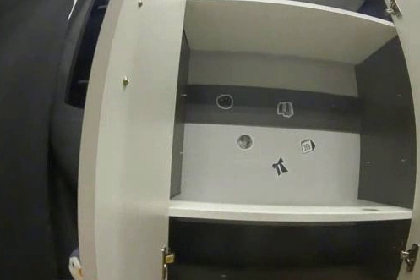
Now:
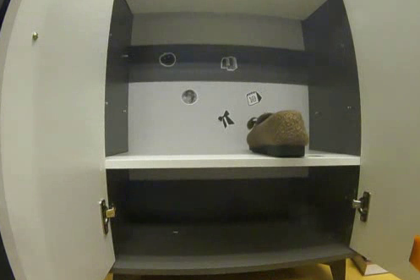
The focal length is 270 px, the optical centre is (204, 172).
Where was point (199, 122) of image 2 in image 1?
[253, 169]
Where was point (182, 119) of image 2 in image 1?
[236, 165]
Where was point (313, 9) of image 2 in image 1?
[367, 54]
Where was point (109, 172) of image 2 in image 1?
[171, 219]
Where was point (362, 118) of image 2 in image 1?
[417, 173]
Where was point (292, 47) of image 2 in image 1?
[346, 94]
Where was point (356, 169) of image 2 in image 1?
[407, 223]
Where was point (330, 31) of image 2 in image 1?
[383, 78]
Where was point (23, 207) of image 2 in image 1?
[104, 266]
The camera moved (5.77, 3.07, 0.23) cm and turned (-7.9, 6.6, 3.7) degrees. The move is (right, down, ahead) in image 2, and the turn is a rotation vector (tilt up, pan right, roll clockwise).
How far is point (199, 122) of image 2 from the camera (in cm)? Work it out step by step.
Same point in image 1: (253, 169)
Lens distortion: too large to triangulate
Depth ≈ 70.5 cm
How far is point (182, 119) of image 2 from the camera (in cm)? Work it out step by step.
Same point in image 1: (236, 165)
Lens distortion: too large to triangulate
Depth ≈ 70.0 cm
